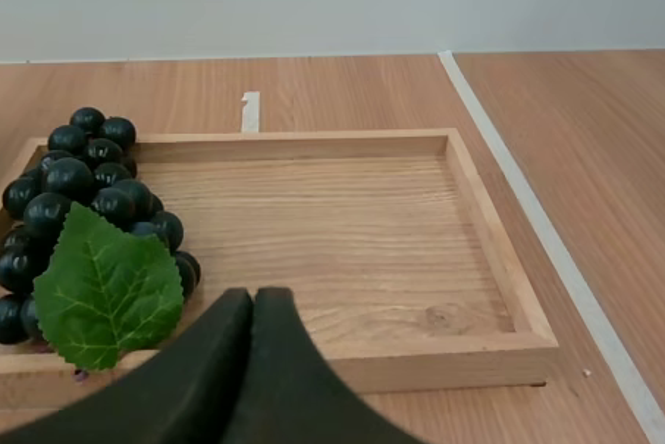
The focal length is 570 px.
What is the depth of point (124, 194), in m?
0.250
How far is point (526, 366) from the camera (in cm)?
23.4
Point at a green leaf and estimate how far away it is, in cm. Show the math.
Pixel: (109, 291)
Edge pixels: (75, 367), (138, 237)
Apparent size = √((138 - 75)² + (367 - 237)²) = 144 px
Physical size ≈ 5.1 cm
Distance from the camera = focal length · physical size / apparent size = 570 · 5.1 / 144 = 20.2 cm
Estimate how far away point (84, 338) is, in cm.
20.7
